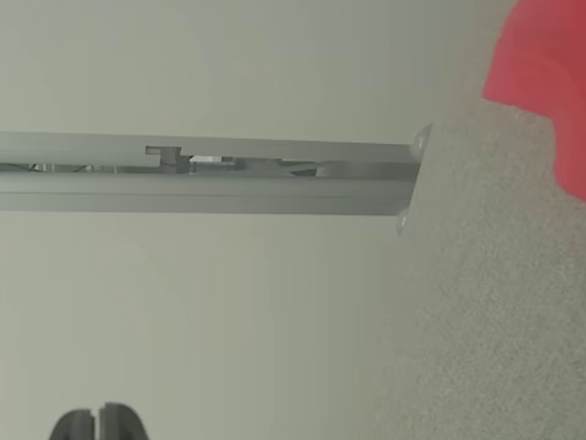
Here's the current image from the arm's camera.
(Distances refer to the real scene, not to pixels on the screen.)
The vector from pixel column 82, row 288 to pixel column 71, row 197 has a length of 0.100 m.
Straight-line distance, pixel column 40, row 337 to pixel column 312, row 148: 0.341 m.
Along the camera's viewing axis, pixel column 27, row 124 is 0.639 m out.
As the crow flies, pixel column 27, row 124 to pixel column 274, row 362 is 0.382 m.
Of pixel column 71, row 197 and pixel column 425, row 249, the camera is farther from pixel column 71, row 197.
The depth of pixel column 274, row 362 is 0.783 m.
From the lens, pixel column 312, row 148 is about 0.720 m away.
The scene depth at pixel column 40, row 337 is 0.679 m.
